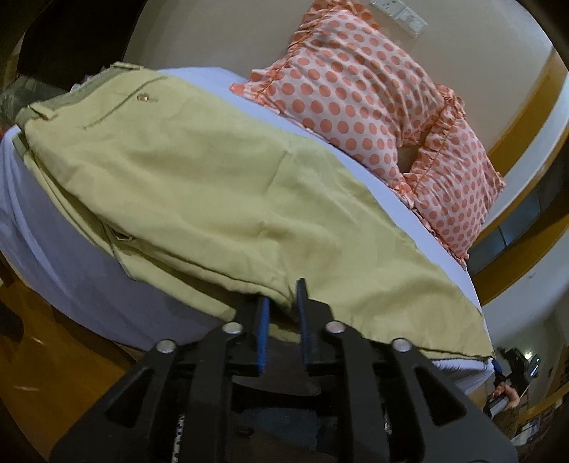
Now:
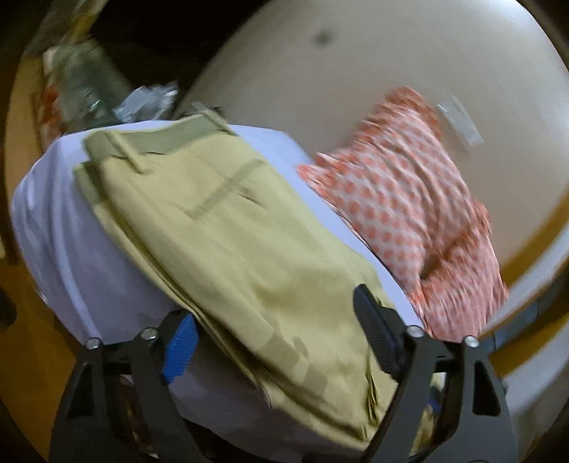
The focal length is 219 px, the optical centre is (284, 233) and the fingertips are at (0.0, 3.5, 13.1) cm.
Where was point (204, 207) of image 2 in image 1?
[100, 119]
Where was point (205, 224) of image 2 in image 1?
[96, 129]
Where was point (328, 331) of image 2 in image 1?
[245, 193]
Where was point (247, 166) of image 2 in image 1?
[149, 81]
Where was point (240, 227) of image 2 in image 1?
[131, 118]
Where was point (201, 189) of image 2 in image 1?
[103, 110]
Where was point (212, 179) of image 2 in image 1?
[114, 100]
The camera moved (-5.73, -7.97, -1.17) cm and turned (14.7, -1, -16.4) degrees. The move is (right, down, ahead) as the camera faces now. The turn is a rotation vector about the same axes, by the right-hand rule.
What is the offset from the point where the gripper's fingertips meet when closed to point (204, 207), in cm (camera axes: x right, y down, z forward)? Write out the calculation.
In image 1: (100, 119)
Lens distortion: too large to triangulate
Depth by eye ≈ 14.8 cm
Right of the camera ≈ -5.7 cm
Down from the camera ≈ -1.8 cm
From the fingertips = (right, down, depth) − fingertips = (-5.7, -1.8, 14.8) − (0.0, 3.5, 13.1) = (-5.7, -5.3, 1.7) cm
If I closed now, would that point be between the fingertips? no
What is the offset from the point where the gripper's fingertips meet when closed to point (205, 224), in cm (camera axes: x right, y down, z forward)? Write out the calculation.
In image 1: (96, 129)
Lens distortion: too large to triangulate
Depth by eye ≈ 14.0 cm
Right of the camera ≈ -5.3 cm
Down from the camera ≈ -0.6 cm
From the fingertips = (right, down, depth) − fingertips = (-5.3, -0.6, 14.0) − (0.0, 3.5, 13.1) = (-5.3, -4.1, 0.9) cm
If I closed now, would that point be between the fingertips? no
